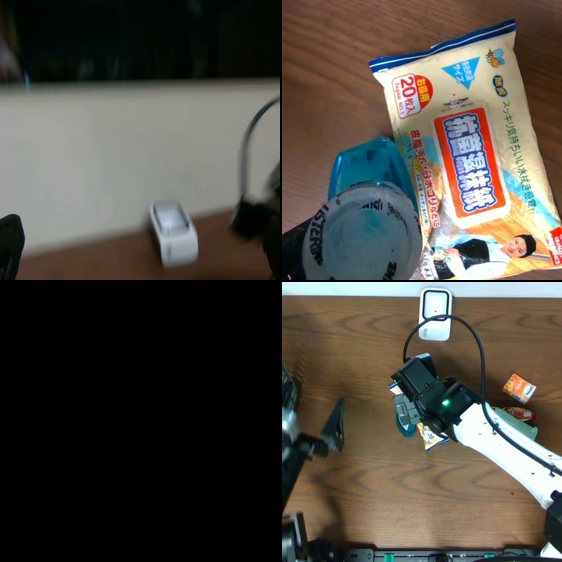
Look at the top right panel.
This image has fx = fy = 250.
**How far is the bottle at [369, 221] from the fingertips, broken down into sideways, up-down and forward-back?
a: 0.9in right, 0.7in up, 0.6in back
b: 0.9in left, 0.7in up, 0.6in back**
b

